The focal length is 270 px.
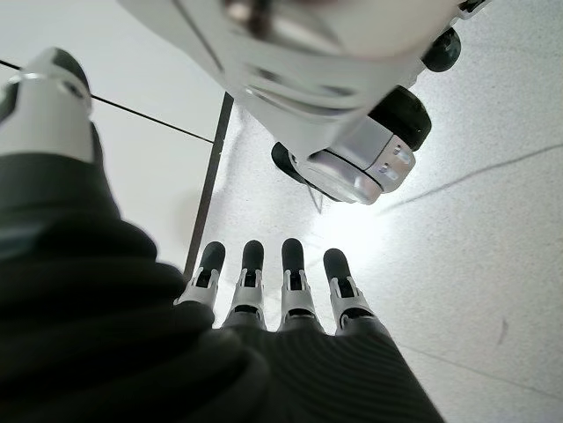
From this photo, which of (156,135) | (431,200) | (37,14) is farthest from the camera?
(431,200)

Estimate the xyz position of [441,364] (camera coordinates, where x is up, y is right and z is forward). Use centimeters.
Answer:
(-33.0, 34.8, 55.6)

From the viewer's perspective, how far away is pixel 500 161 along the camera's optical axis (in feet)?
1.72

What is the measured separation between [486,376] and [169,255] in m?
0.64

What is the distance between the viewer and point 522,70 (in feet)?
1.69

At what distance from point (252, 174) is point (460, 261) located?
1.437ft

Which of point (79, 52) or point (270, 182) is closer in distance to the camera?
point (79, 52)

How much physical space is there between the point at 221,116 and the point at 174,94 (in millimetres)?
163

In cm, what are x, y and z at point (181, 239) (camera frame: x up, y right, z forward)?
(-8.5, -15.8, 53.8)

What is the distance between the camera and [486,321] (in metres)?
0.54

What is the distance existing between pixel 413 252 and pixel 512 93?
0.34 meters

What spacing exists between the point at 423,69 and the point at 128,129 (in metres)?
0.54

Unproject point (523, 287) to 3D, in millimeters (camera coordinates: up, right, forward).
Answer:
(-169, 478, 521)

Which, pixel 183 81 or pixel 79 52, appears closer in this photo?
pixel 79 52

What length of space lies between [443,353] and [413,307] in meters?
0.10

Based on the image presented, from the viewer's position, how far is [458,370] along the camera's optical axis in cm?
54.9

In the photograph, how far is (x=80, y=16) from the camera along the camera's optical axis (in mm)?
248

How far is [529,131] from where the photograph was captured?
515 mm

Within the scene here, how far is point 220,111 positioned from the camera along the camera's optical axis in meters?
0.54

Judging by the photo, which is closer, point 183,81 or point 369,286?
point 183,81

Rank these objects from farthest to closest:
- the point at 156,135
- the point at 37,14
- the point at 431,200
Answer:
the point at 431,200, the point at 156,135, the point at 37,14

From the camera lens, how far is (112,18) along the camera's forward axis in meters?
0.28

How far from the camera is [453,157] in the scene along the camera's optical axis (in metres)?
0.54
